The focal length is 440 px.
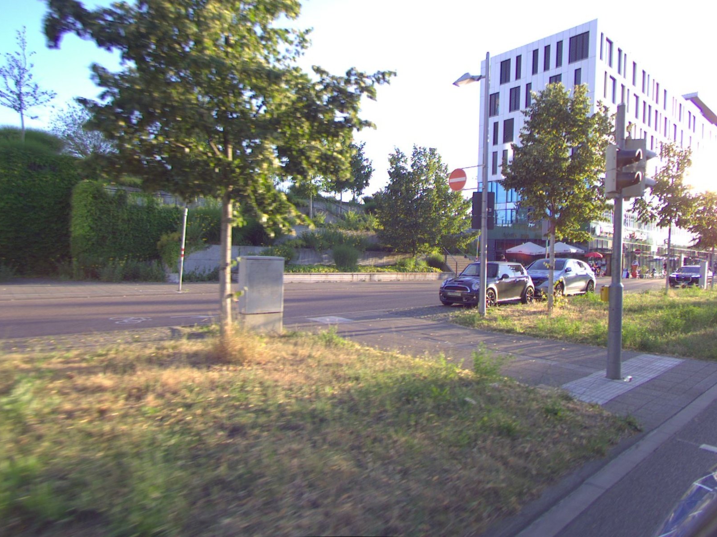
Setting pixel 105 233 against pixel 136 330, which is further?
pixel 105 233

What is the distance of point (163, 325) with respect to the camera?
30.0 ft

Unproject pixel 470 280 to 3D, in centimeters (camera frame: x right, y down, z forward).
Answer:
(338, 34, 1349)

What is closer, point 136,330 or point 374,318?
point 136,330

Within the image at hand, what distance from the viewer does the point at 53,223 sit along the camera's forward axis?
67.4 feet

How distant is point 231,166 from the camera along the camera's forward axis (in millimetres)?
5644

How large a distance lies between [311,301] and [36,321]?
283 inches

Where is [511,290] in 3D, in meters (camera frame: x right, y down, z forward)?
(4.81, 0.67, 14.07)

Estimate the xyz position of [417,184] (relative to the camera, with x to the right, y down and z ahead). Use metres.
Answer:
(3.61, -4.95, 27.12)

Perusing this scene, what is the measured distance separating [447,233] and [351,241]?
6.26 m

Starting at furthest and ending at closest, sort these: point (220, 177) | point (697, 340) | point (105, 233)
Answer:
1. point (105, 233)
2. point (697, 340)
3. point (220, 177)

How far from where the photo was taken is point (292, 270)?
21.2 meters

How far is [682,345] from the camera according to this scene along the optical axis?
788cm

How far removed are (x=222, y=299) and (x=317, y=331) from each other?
2820 mm

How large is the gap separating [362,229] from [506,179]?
17.5m

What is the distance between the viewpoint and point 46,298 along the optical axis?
1215cm

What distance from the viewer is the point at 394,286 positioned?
821 inches

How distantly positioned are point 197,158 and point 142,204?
1737cm

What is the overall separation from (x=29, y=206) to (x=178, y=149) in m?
19.6

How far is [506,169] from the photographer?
12.7 meters

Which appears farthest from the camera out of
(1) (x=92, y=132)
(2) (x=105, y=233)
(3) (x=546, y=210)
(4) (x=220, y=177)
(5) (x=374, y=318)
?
(2) (x=105, y=233)

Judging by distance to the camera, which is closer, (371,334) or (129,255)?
(371,334)

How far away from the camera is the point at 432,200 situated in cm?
2519
